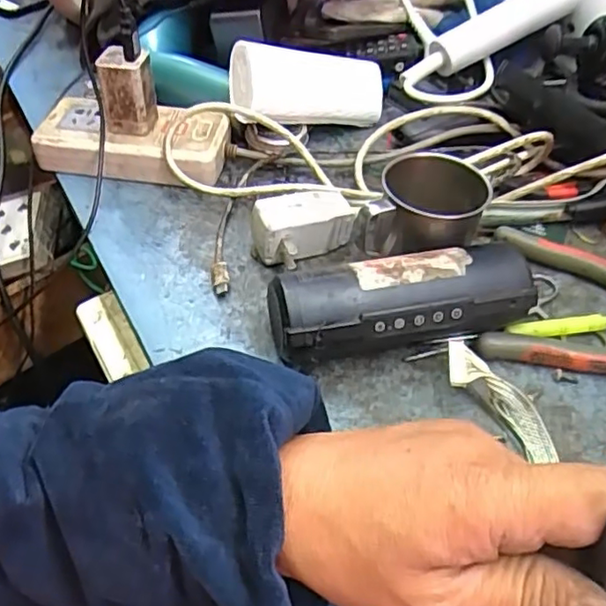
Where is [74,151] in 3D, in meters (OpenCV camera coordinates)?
(-0.179, -0.118, 0.464)

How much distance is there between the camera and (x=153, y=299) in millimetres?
403

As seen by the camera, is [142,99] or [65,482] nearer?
[65,482]

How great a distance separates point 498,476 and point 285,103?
0.367 meters

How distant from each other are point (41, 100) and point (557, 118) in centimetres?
44.7

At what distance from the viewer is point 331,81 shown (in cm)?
50.0

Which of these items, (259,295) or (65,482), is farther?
(259,295)

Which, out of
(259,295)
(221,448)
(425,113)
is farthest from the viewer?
(425,113)

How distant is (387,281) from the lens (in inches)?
13.68

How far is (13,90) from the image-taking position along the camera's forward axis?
0.567 meters

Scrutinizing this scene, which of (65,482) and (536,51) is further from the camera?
(536,51)

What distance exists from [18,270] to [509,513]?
0.471m

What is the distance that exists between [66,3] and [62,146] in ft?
0.765

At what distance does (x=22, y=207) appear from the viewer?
0.570 metres

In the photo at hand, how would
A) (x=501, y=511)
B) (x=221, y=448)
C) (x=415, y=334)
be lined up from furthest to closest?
(x=415, y=334) > (x=221, y=448) > (x=501, y=511)

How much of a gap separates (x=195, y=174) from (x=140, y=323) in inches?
5.35

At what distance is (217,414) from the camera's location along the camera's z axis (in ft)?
0.851

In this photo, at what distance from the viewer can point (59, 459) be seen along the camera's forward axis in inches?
10.47

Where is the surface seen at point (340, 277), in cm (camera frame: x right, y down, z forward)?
(2.1, -1.4, 34.7)

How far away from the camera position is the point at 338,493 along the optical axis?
0.233m

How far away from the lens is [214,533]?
0.238 meters

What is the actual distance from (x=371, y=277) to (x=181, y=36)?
365mm

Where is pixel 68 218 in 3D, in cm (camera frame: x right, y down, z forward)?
(-23.8, -8.6, 60.3)
